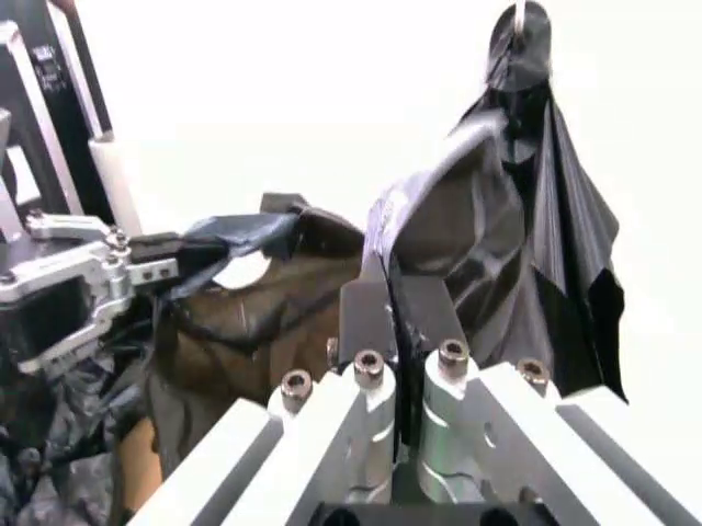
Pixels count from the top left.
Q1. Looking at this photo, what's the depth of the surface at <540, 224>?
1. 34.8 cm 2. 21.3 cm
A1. 1

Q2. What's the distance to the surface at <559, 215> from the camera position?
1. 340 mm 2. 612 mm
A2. 1

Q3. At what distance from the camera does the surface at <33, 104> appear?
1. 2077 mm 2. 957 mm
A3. 2

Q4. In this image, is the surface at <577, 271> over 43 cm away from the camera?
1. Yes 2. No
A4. 2

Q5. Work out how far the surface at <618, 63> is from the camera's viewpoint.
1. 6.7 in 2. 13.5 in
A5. 2

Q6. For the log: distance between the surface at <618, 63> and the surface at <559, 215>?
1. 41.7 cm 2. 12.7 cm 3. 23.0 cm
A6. 2

